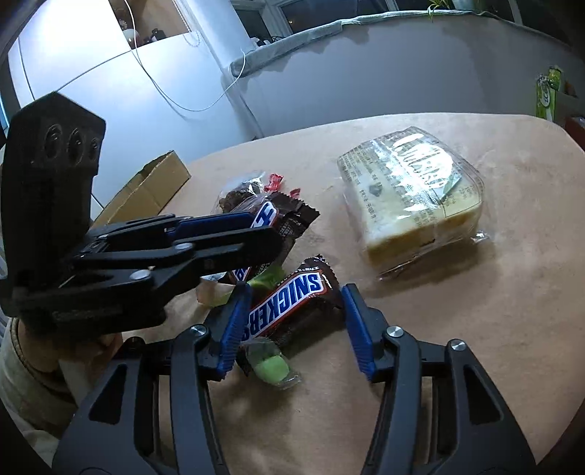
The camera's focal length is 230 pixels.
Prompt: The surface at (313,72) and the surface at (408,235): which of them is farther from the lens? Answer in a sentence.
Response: That's the surface at (313,72).

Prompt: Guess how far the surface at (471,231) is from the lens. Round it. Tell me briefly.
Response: Maybe 10 cm.

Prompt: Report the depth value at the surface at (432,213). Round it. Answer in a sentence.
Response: It's about 10 cm away.

